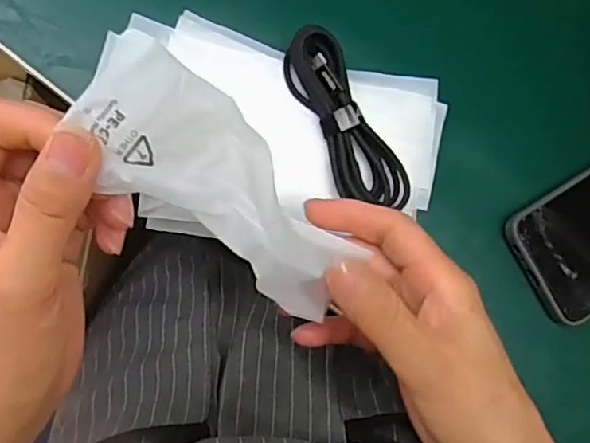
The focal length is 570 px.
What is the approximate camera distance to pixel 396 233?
0.852 ft

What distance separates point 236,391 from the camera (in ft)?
1.19

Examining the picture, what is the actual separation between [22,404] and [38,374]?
14mm

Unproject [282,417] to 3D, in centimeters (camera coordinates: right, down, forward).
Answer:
(-0.8, 12.0, 34.8)

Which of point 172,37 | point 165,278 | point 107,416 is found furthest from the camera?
point 165,278

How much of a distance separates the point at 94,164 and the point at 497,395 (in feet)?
0.56

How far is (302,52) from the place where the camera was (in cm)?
33.1

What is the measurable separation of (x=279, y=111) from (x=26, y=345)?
199 mm

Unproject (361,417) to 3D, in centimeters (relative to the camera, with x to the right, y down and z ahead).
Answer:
(4.1, 12.0, 34.9)

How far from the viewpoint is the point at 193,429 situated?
1.143ft

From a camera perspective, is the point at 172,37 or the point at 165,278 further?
the point at 165,278

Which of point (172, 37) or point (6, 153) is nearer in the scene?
point (6, 153)

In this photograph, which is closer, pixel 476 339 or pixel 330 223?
pixel 476 339

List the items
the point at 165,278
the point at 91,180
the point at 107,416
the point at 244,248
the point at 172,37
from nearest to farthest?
the point at 91,180 → the point at 244,248 → the point at 172,37 → the point at 107,416 → the point at 165,278

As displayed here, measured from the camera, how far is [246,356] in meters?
0.38

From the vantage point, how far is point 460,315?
234 millimetres

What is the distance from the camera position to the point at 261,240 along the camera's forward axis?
0.21 meters

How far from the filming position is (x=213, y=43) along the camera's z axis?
0.34 metres

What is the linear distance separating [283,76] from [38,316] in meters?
0.21

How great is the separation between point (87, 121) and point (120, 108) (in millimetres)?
11

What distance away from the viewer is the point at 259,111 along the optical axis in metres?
0.33

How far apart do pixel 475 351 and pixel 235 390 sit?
0.18 m

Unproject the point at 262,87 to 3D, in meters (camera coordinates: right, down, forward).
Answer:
(-0.019, -0.080, 0.339)
